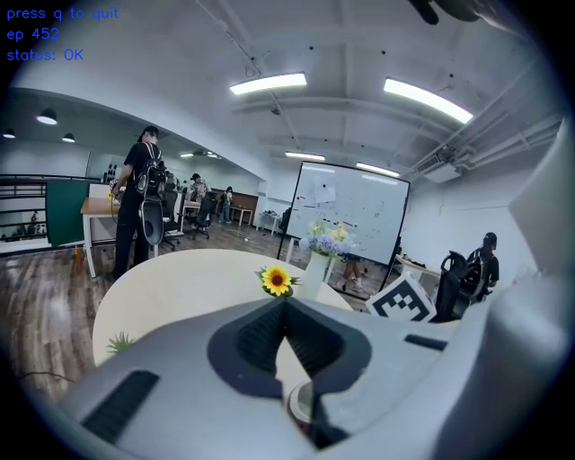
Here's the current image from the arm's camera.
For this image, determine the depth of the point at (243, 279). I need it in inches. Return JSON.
{"result_in": 23.8}

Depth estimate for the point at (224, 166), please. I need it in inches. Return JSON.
{"result_in": 180.0}

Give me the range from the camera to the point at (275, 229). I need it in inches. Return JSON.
{"result_in": 189.6}

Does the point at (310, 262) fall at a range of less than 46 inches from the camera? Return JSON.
{"result": true}

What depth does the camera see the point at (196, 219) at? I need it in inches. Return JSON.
{"result_in": 101.5}

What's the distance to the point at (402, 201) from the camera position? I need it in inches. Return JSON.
{"result_in": 42.0}

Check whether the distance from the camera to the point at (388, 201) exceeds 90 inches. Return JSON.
{"result": false}

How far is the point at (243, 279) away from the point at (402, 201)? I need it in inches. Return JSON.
{"result_in": 59.3}

